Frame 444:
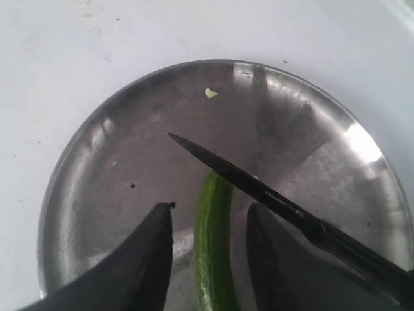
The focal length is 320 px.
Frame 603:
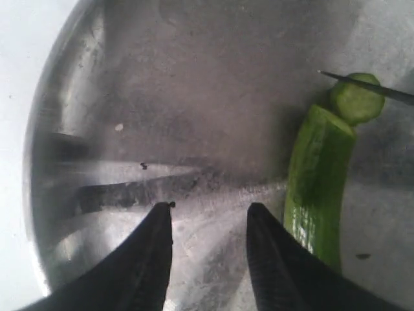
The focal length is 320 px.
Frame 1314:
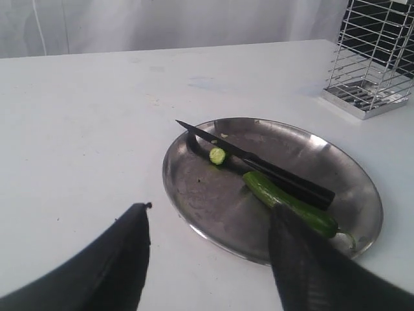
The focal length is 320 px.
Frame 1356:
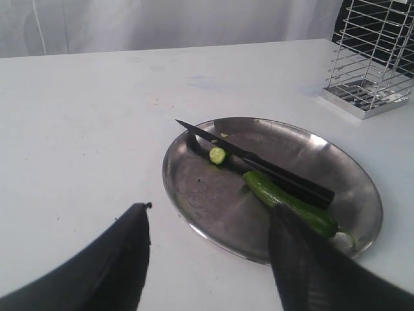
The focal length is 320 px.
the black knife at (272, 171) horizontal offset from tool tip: right by 7.5 centimeters
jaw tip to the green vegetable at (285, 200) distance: 22.0 centimeters
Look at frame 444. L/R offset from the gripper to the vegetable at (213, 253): right by 0.3 centimeters
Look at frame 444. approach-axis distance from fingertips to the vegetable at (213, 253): 6.5 centimeters
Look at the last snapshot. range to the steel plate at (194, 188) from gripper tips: 23.4 centimeters
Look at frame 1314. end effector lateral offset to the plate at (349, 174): right by 17.1 centimeters
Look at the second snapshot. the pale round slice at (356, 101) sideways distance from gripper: right by 6.5 centimeters
